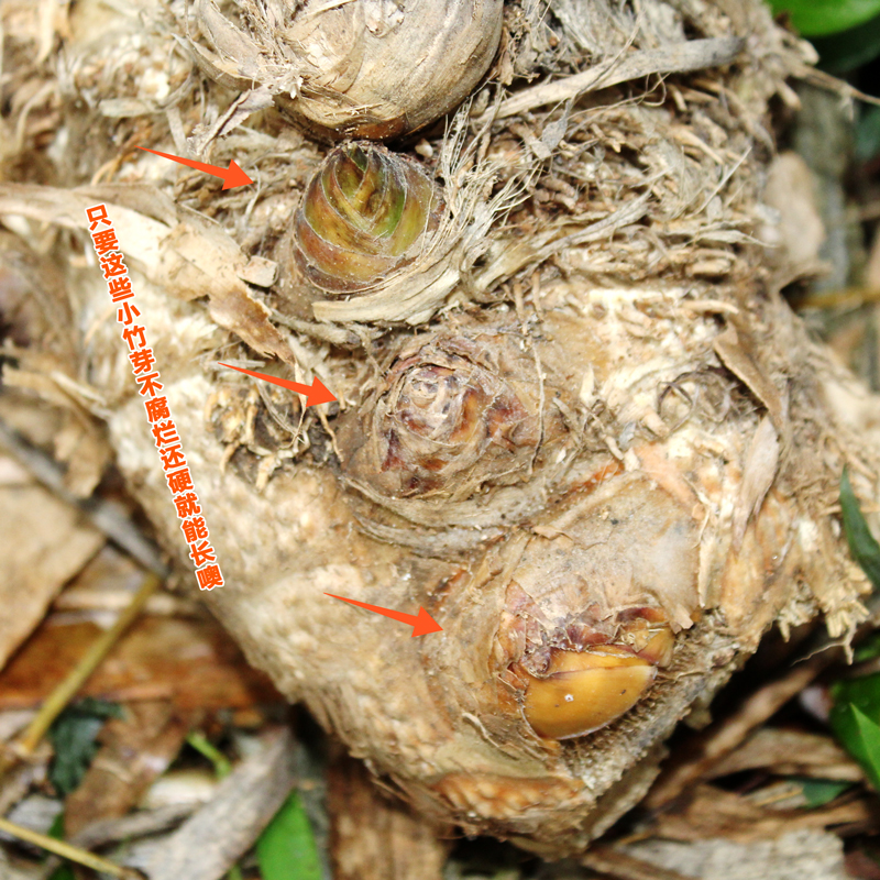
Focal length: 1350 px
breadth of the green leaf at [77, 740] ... 12 mm
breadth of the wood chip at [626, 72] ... 4 mm
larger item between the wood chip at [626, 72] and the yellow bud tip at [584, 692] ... The wood chip
